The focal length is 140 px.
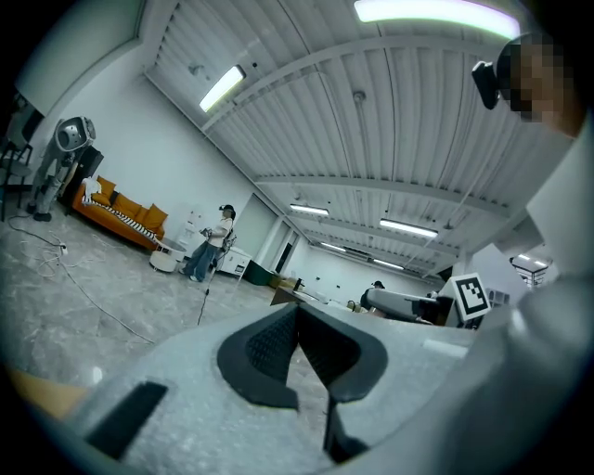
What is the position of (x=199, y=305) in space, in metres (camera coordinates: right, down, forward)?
(-1.344, 0.985, 1.551)

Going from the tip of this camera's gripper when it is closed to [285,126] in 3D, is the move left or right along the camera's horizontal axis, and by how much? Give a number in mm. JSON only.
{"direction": "left", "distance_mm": 216}

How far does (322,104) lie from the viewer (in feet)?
4.641

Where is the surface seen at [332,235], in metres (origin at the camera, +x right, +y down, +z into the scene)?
(1.403, 0.069, 5.564)

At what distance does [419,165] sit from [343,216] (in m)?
2.536

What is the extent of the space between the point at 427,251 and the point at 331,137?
4219mm

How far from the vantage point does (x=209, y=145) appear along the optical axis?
273.7 cm

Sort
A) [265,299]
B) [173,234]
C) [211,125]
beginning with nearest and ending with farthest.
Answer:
[211,125] → [173,234] → [265,299]

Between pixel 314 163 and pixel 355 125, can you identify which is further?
pixel 314 163

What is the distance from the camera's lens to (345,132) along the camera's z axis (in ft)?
5.489

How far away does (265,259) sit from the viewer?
5.244m

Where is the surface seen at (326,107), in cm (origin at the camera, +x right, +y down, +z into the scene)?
(36.6, -164.5, 143.7)

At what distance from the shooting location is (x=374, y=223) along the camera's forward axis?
3.526 metres

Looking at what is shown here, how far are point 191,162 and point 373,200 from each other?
13.634ft

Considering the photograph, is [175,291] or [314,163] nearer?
[175,291]

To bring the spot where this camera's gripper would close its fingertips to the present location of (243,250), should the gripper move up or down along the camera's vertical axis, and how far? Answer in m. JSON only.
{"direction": "down", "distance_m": 0.502}

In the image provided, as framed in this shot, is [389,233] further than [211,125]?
Yes

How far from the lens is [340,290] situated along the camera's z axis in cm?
499.3

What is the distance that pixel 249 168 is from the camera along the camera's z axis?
11.804ft

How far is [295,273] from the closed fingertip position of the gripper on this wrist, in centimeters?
565.0

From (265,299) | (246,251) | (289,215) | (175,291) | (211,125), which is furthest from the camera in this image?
(289,215)

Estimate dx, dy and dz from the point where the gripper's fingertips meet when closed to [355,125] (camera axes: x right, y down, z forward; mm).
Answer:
(747, -1485, 1404)

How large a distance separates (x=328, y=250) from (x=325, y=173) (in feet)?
11.873

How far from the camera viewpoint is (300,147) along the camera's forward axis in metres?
2.303

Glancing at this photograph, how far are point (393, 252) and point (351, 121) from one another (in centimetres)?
466.0

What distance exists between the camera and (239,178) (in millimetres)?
3694

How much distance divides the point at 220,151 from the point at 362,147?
10.751ft
